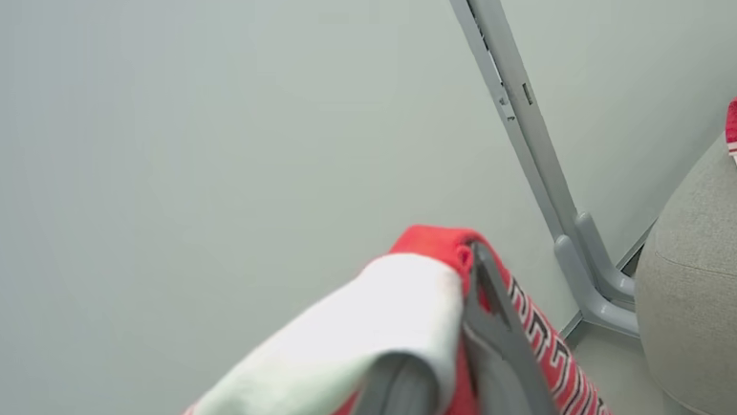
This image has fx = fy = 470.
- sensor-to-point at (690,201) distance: 50.9 centimetres
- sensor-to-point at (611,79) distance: 80.3 centimetres
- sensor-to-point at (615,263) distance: 85.3 centimetres
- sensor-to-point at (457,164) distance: 66.5 centimetres
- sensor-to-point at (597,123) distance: 79.6 centimetres
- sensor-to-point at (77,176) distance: 46.6 centimetres
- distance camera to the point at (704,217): 47.0 centimetres
